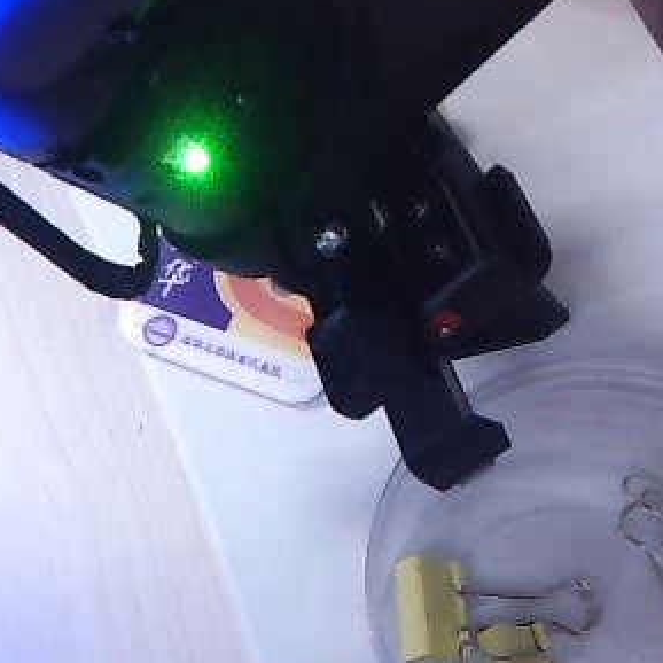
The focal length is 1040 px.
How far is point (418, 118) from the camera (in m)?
0.200
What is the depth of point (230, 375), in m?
0.306
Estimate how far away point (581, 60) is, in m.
0.335
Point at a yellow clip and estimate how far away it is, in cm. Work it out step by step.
Pixel: (427, 583)
Edges: (427, 557), (434, 660)
Span in pixels = √((434 − 427)² + (660 − 557)²) = 103 px
True span ≈ 2.6 cm
Depth = focal length × true span ÷ span in pixels = 1040 × 2.6 ÷ 103 = 26.3 cm
